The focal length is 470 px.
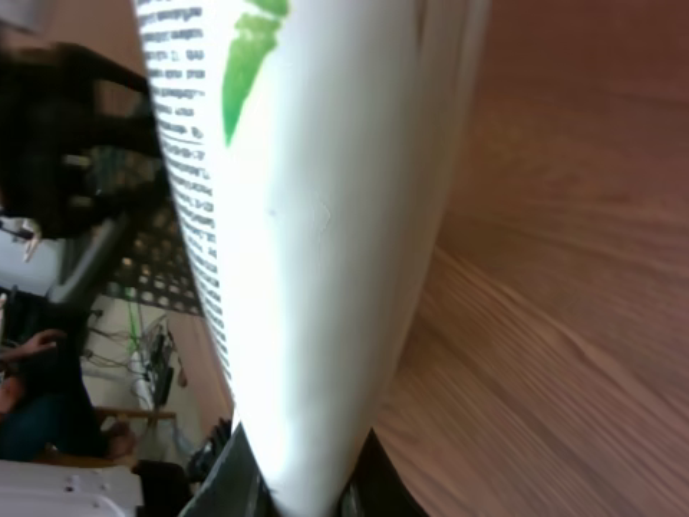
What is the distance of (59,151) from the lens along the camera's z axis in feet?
0.711

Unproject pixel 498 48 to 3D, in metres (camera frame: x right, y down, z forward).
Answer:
(0.190, -0.261, 0.592)

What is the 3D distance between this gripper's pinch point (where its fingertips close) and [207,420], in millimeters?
656

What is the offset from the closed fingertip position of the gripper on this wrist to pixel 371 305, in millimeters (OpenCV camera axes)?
(12, -29, -35)

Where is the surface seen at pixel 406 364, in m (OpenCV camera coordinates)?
(0.063, 0.109, 0.489)

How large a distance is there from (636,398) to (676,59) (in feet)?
0.988

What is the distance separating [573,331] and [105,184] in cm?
36.3

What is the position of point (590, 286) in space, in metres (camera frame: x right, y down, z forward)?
(0.202, 0.023, 0.401)

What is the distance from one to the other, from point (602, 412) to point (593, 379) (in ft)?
0.081

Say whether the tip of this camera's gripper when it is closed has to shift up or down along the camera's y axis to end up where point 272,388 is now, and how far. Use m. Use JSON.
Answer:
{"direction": "up", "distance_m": 0.018}

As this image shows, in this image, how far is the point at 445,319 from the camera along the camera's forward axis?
48.1 cm

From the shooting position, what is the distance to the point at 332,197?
0.054m

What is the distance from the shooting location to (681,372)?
0.337 meters

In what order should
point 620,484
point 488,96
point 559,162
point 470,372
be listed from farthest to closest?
1. point 488,96
2. point 559,162
3. point 470,372
4. point 620,484

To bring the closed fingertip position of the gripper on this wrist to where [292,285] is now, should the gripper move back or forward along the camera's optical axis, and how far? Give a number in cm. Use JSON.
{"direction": "back", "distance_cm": 3.9}

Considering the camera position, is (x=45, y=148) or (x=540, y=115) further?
(x=540, y=115)

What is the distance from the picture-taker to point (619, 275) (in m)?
0.390

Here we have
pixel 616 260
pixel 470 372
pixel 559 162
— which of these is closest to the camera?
pixel 616 260

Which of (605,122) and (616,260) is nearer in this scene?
(616,260)

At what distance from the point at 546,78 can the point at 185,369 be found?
2.236 feet

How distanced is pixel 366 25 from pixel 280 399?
4.6 centimetres

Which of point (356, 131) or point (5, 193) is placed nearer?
point (356, 131)

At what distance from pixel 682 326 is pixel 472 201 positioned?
22.6cm

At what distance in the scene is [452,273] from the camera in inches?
19.56

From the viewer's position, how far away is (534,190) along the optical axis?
0.474 meters

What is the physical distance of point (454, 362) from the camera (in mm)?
453

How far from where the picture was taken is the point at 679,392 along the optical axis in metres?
0.333
